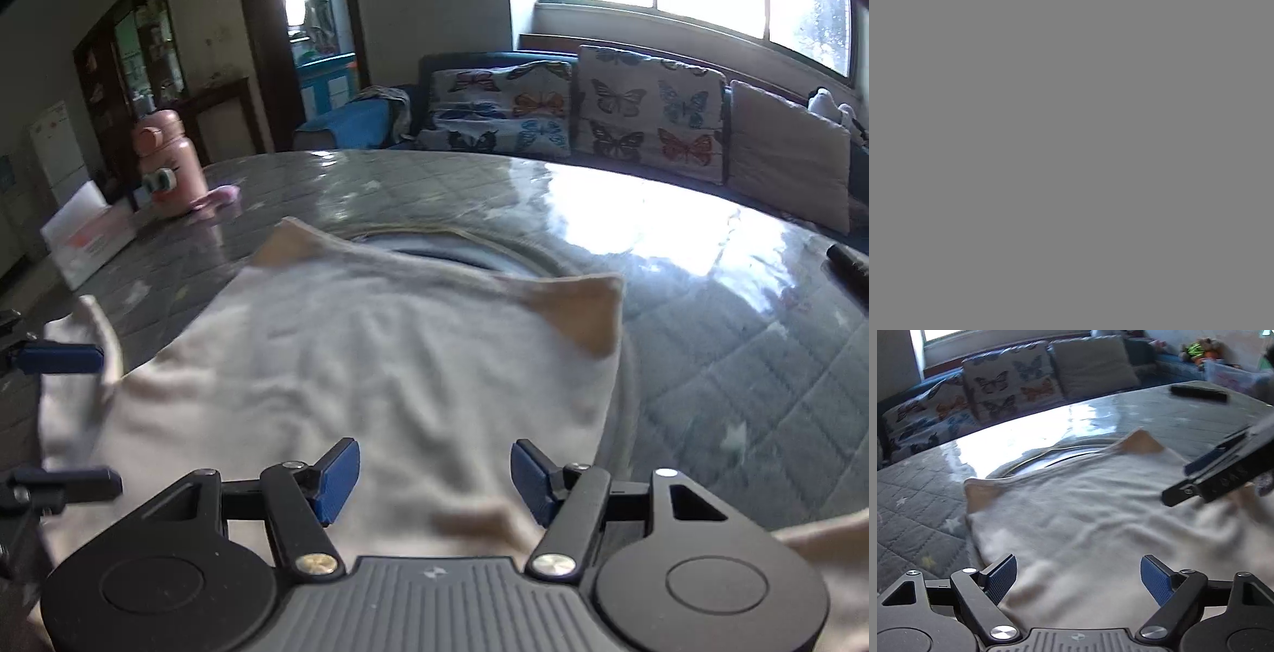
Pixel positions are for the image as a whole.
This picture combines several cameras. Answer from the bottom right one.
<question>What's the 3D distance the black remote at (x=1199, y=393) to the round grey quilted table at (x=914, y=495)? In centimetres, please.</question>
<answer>67.1cm</answer>
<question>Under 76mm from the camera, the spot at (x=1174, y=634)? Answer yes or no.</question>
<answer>yes</answer>
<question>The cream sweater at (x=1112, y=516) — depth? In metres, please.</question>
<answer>0.268m</answer>
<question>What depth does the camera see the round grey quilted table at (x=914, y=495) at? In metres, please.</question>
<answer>0.350m</answer>
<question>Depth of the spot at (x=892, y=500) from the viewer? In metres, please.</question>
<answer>0.348m</answer>
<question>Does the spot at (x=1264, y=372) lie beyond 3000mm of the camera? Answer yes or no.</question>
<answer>no</answer>
